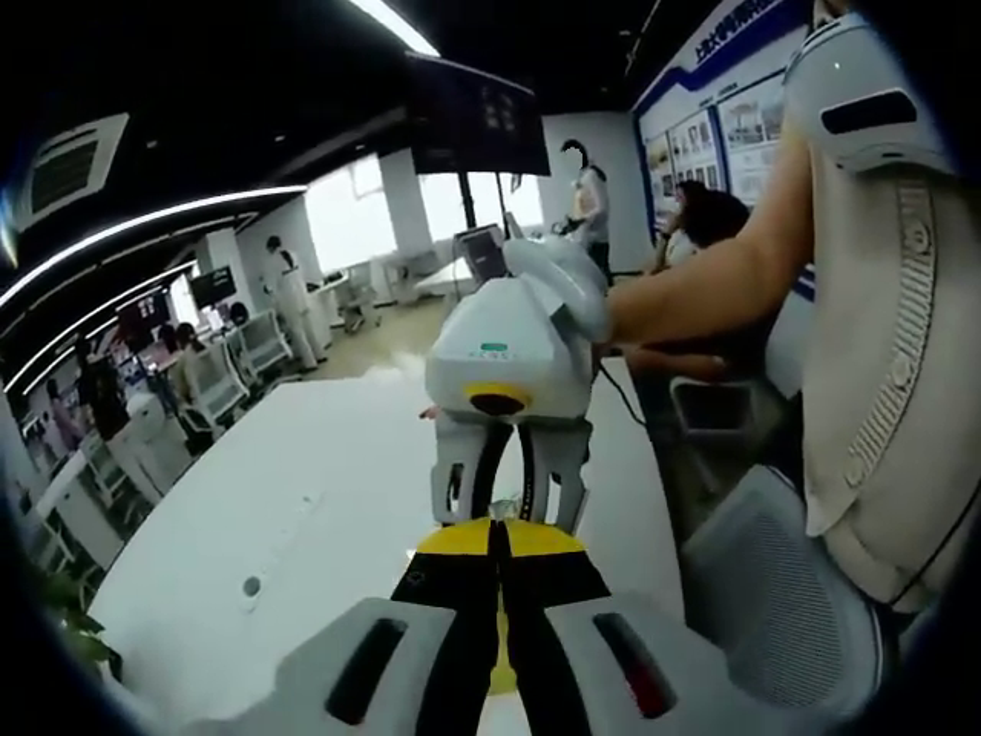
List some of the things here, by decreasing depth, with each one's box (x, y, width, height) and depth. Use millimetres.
gray mesh chair: [334, 262, 46, 72]; 4374 mm
white desk: [308, 273, 41, 75]; 4147 mm
wall poster: [645, 133, 31, 91]; 2784 mm
gray mesh chair: [238, 311, 53, 65]; 2562 mm
white desk: [415, 256, 60, 40]; 2244 mm
wall poster: [668, 110, 52, 79]; 1883 mm
computer monitor: [455, 225, 54, 60]; 920 mm
black hanging monitor: [406, 52, 144, 124]; 659 mm

